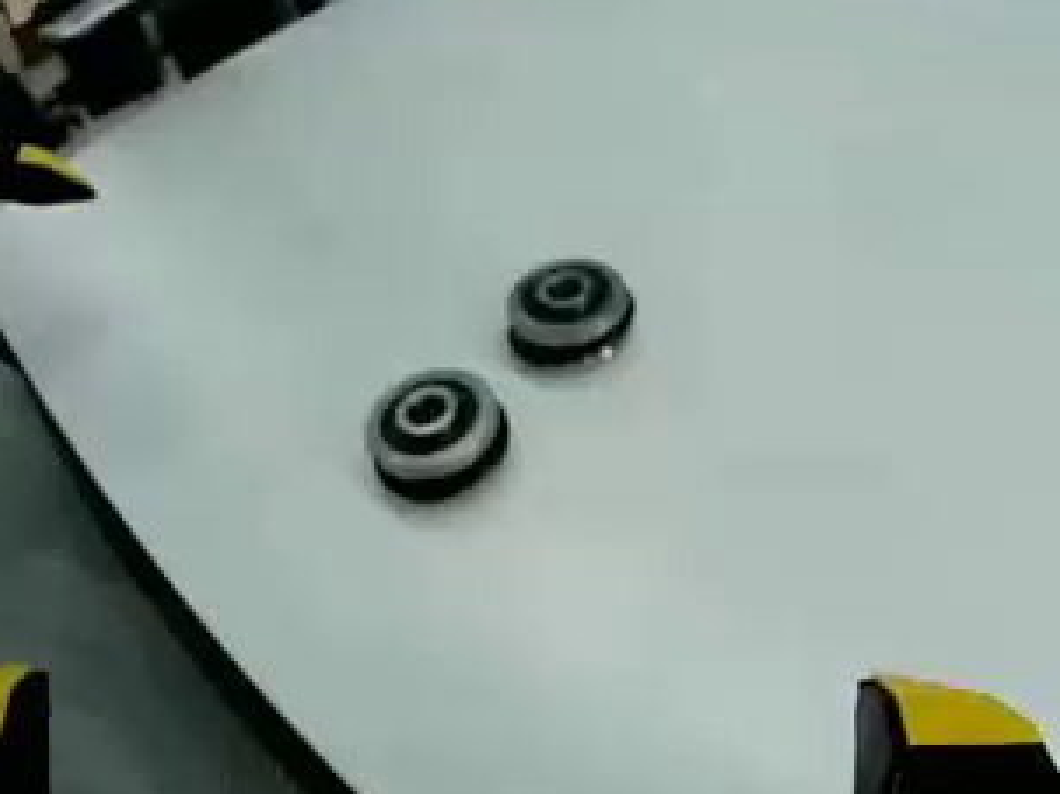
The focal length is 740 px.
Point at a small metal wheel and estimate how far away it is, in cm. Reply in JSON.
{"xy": [439, 424], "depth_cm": 21.9}
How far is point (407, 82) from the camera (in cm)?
43.5
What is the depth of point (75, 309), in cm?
32.7
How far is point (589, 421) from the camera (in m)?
0.229
